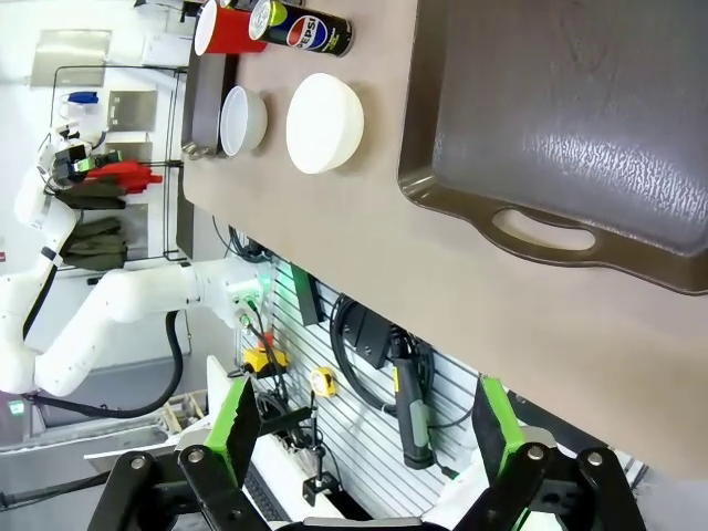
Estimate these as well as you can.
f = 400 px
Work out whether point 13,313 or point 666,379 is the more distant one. Point 13,313
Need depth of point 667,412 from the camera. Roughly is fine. Approximately 21 cm
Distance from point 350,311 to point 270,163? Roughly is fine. Approximately 29 cm
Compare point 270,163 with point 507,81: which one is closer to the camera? Point 507,81
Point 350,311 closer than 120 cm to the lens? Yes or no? Yes
